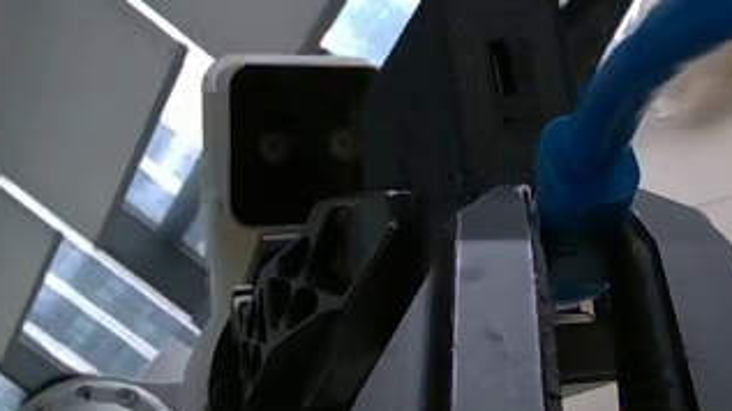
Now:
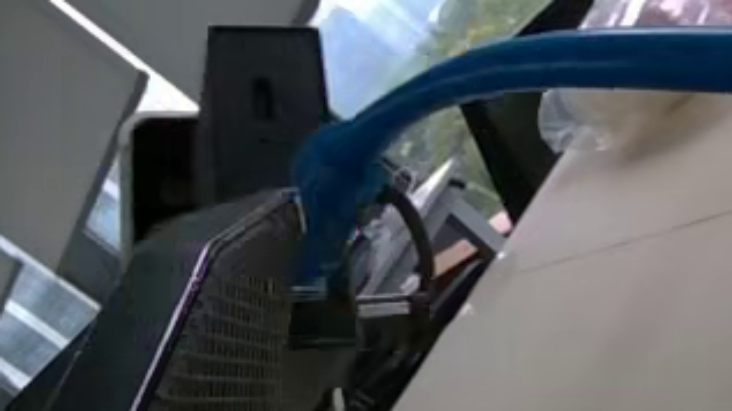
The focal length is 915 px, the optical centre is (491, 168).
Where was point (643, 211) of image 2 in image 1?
[713, 174]
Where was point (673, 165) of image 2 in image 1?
out of view
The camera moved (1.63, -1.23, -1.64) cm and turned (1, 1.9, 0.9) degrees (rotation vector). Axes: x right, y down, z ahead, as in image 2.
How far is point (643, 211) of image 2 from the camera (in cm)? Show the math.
Same point in image 1: (713, 174)
Lens distortion: small
With the camera's turn undone = (713, 174) rotated by (-1, -1.9, -0.9) degrees = (681, 187)
Disparity in x = 681 - 643 = 38 px
Pixels from centre = 681 - 491 = 190 px
Depth = (focal length * move right - pixels from centre * move ahead) / disparity = (915 * 1.63 - 190 * (-1.64)) / 38 = (1491.45 - (-311.6)) / 38 = 1803.05 / 38 = 47.4 cm
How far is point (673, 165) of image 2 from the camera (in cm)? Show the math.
Same point in image 1: out of view, so can't triangulate
Estimated depth ≈ 47.0 cm
